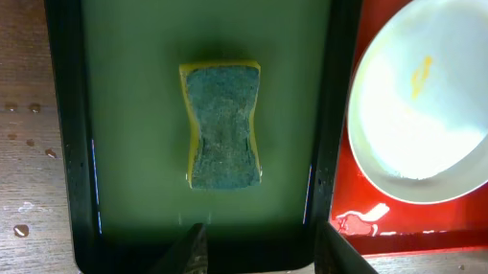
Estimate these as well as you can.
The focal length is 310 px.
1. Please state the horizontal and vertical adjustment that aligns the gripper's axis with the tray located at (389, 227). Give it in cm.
right 13 centimetres / down 15 centimetres
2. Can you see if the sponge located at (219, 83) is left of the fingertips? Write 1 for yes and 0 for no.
1
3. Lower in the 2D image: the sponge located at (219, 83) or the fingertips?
the fingertips
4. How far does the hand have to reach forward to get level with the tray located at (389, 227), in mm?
164 millimetres
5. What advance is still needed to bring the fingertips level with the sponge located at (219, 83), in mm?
132 millimetres
